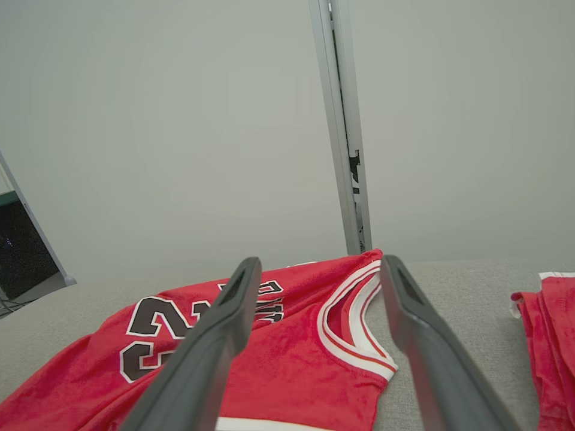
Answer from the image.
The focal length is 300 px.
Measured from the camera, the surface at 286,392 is 0.23 meters away.
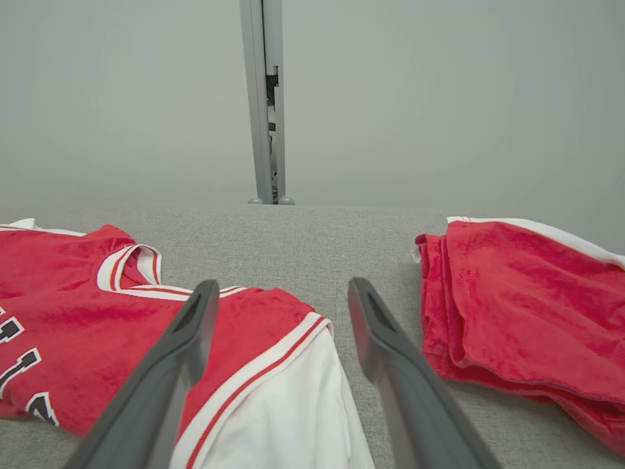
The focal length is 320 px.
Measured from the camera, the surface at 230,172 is 0.71 meters away.
